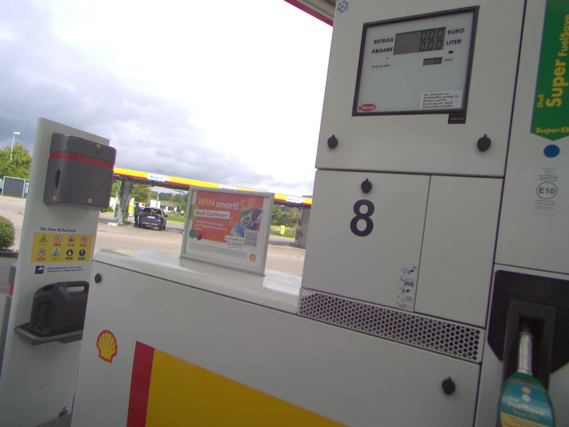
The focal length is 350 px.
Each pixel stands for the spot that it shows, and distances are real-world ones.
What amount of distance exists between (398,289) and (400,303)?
160 cm

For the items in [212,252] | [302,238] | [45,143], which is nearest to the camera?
[45,143]

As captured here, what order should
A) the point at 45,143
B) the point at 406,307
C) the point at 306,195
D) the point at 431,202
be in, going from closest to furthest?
the point at 45,143
the point at 406,307
the point at 431,202
the point at 306,195

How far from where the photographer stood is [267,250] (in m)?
22.3

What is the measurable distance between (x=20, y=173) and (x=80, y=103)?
189 feet

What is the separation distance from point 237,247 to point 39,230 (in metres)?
9.99

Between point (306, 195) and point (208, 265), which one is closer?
point (208, 265)

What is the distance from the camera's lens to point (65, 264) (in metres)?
7.83

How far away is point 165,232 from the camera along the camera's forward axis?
23566 millimetres

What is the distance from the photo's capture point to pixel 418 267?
25.0 metres

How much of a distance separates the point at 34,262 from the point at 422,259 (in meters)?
25.9

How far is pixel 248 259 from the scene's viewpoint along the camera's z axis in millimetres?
15734

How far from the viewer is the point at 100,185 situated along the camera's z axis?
6.47 ft

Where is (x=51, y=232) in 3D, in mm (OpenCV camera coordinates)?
(-10107, 809, 14823)

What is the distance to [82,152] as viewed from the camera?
1707 mm

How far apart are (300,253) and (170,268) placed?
543 inches

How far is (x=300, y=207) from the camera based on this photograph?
31.4m

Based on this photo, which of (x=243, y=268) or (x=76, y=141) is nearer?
(x=76, y=141)

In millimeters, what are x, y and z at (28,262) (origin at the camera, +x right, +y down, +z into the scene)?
(-5612, 1031, 7453)

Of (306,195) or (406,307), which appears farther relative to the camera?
(306,195)

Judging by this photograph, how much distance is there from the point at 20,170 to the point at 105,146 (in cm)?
5768

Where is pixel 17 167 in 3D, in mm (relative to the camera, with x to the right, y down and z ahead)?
(-36928, -6137, 47406)

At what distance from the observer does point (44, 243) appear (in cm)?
1178
